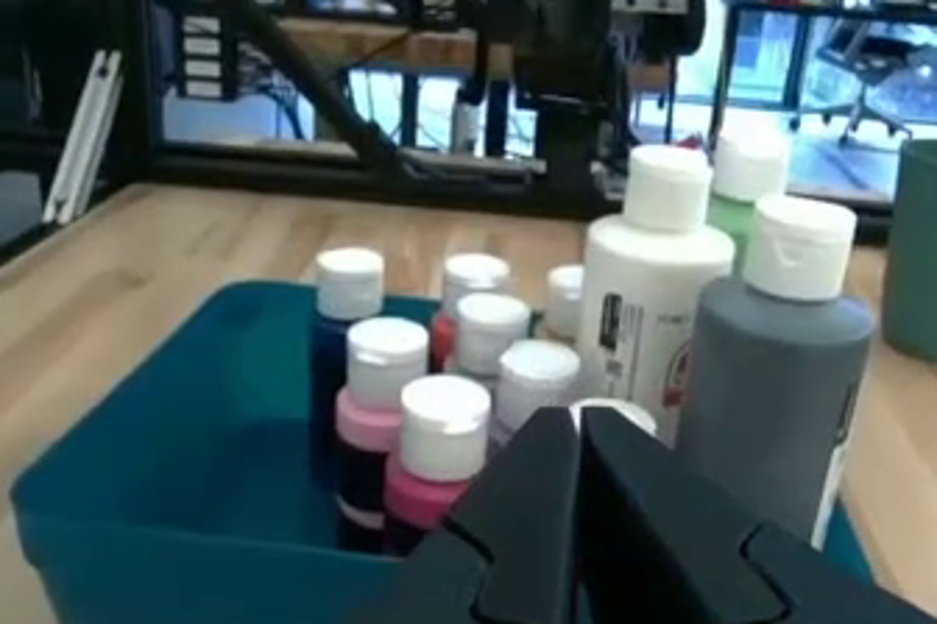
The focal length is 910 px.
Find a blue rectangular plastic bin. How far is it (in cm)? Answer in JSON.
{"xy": [118, 552], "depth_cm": 25.2}
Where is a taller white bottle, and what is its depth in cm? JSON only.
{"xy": [659, 252], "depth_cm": 28.7}
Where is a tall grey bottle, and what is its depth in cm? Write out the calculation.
Position in the image: (782, 332)
Edge pixels: (693, 346), (859, 382)
Size in pixels = sqrt((859 - 693)^2 + (382 - 346)^2) = 170 px
Physical size ≈ 4.6 cm
Distance = focal length * physical size / size in pixels = 910 * 4.6 / 170 = 24.6 cm
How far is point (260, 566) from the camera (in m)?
0.251
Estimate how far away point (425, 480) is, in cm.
26.7
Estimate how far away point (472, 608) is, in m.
0.061
